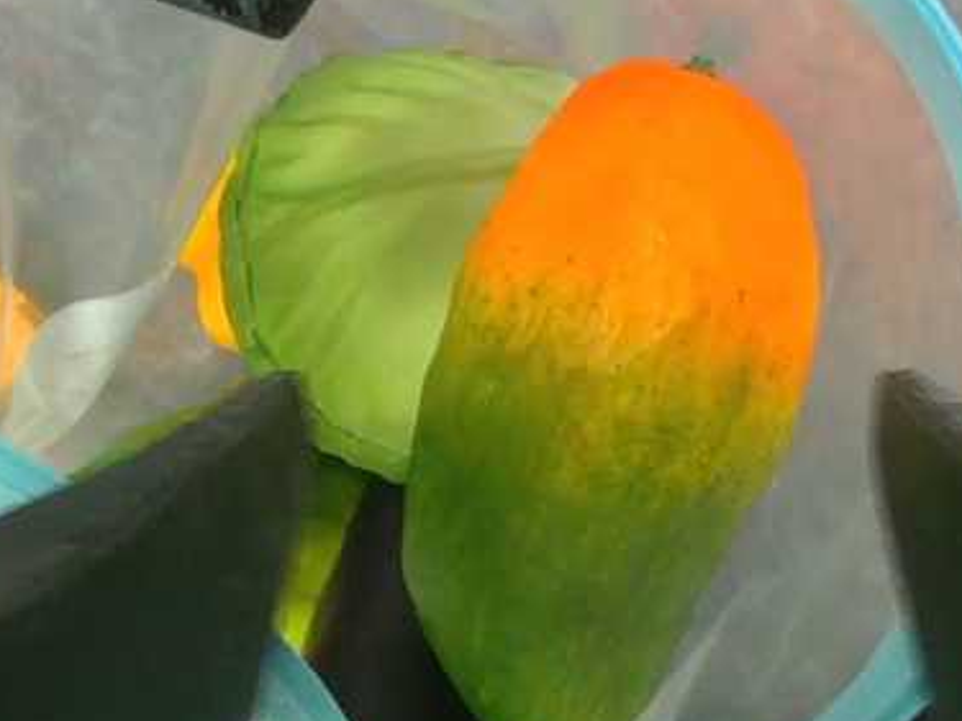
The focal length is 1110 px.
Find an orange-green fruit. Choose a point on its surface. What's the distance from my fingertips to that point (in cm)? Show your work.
Where the fingertips would meet: at (590, 390), depth ≈ 15.0 cm
Orange-green fruit: at (619, 365), depth ≈ 16.1 cm
Forward = object depth − fingertip depth = 16.1 − 15.0 = 1.1 cm
Right of the fingertips ≈ 0.4 cm
Down from the fingertips ≈ -0.2 cm
Total distance = √(forward² + right² + down²) = √(1.1² + 0.4² + (-0.2)²) = 1.2 cm
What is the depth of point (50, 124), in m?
0.376
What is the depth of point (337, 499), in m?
0.224
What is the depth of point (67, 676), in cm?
8.0
